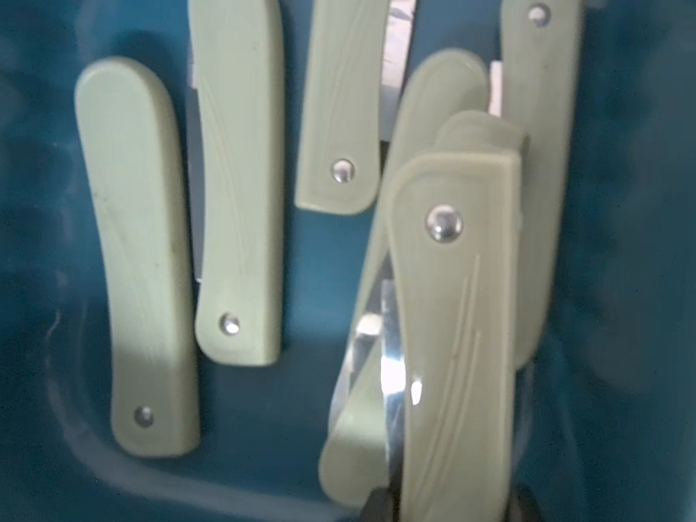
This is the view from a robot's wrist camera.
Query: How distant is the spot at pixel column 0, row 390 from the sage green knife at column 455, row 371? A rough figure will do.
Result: approximately 5 in
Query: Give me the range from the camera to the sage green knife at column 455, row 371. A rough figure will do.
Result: approximately 3 in
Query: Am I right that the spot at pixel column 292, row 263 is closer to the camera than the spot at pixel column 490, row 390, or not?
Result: no
